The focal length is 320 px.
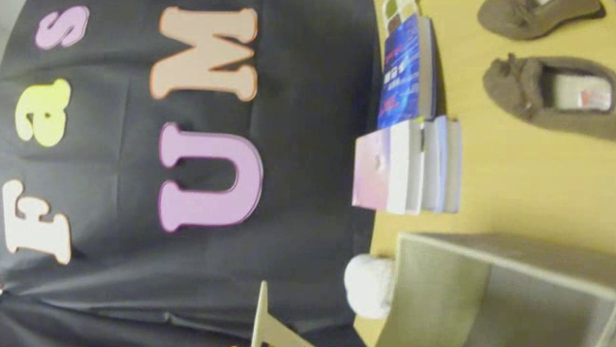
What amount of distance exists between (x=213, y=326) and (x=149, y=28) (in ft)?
3.51

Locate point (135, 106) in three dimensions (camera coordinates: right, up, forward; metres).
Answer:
(-0.475, 0.241, 0.795)

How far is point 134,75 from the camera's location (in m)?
0.79

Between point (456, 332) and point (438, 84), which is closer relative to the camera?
point (456, 332)

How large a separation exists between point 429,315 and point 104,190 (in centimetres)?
87.9

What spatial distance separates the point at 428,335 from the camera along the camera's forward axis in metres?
0.33

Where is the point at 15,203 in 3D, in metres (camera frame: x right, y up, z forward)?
(-0.933, -0.059, 0.705)

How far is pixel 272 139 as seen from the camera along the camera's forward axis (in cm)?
88.4

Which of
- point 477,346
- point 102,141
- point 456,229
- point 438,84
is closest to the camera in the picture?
point 477,346

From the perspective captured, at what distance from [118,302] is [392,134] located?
3.083ft

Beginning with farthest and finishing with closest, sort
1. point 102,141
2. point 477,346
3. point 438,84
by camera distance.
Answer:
1. point 102,141
2. point 438,84
3. point 477,346

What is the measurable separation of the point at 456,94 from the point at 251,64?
22.89 inches

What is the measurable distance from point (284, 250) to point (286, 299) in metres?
0.19

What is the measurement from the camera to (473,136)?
0.46 meters

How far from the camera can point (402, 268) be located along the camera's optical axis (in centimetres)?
31.2

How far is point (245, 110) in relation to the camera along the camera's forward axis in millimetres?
865

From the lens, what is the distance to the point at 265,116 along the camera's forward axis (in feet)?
2.88

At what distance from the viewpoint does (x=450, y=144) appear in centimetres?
48.4

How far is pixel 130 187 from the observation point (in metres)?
0.80

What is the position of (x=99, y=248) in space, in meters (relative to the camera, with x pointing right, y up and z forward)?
(-0.624, -0.241, 0.781)

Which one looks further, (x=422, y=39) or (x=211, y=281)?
(x=211, y=281)

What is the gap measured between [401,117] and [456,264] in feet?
1.09
